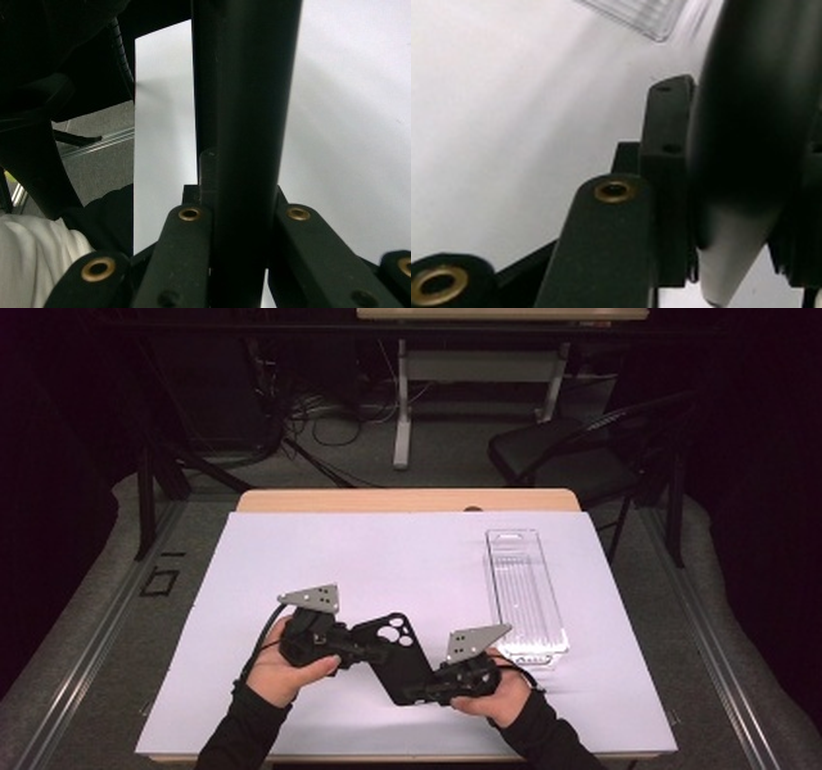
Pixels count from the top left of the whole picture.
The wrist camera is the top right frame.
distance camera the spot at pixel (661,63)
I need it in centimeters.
Approximately 31 centimeters.
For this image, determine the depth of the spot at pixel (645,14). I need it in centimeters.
It's 33 centimeters away.
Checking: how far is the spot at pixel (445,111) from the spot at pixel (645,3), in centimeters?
roughly 16 centimeters
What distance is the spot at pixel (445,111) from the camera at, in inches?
The spot at pixel (445,111) sits about 10 inches away.
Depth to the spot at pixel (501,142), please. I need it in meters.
0.26 meters from the camera.
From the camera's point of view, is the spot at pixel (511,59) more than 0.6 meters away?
no
